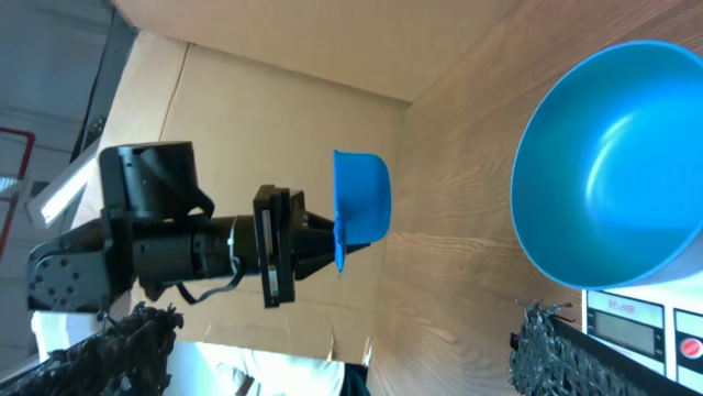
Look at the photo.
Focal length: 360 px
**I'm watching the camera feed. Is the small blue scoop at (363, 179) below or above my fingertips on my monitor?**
above

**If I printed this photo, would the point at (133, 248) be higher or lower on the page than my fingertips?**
higher

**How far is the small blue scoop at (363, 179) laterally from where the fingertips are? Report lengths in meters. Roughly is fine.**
right: 0.01 m

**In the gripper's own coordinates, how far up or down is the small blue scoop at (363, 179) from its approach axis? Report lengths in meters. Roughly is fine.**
down: 0.04 m

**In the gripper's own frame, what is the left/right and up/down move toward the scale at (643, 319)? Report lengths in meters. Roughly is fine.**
right: 0.22 m; down: 0.13 m

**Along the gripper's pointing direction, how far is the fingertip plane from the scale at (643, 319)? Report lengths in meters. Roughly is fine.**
approx. 0.14 m

